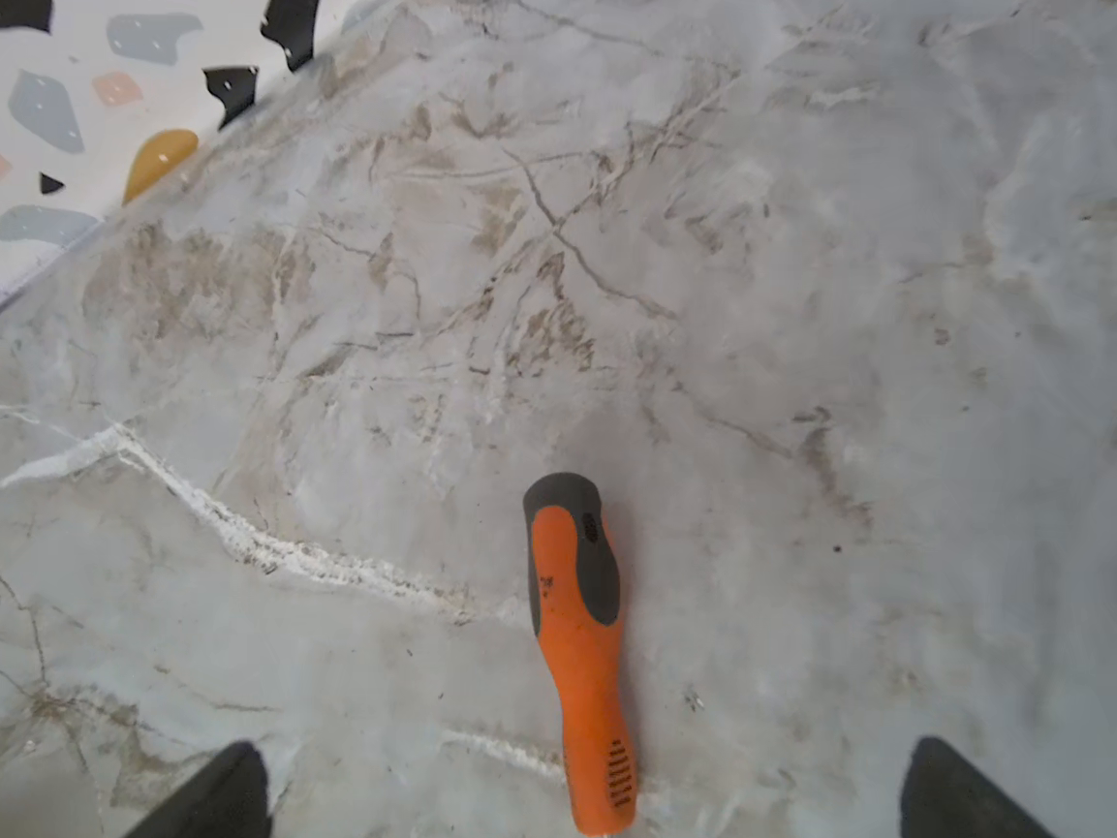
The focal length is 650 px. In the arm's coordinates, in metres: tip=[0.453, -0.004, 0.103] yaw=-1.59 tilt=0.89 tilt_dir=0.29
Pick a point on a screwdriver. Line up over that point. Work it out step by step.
Screwdriver: pixel (577, 620)
Spot straight below the gripper: (706, 735)
Error right in the picture ~ -0.027 m
Error up in the picture ~ 0.025 m
Picture right, in the arm's axes = (cos(yaw), sin(yaw)) = (cos(-1.59), sin(-1.59)) = (-0.019, -1.000)
Picture up, in the arm's axes = (-sin(yaw), cos(yaw)) = (1.000, -0.019)
Move = error right * picture right + error up * picture up = -0.027 * (-0.019, -1.000) + 0.025 * (1.000, -0.019) = (0.026, 0.027) m
Target = tip + move = (0.453, -0.004) + (0.026, 0.027) = (0.479, 0.023) m
Length of the move = sqrt(0.026**2 + 0.027**2) = 0.037 m
Lined up already (within 0.02 m)? 0.037 >= 0.02, so no
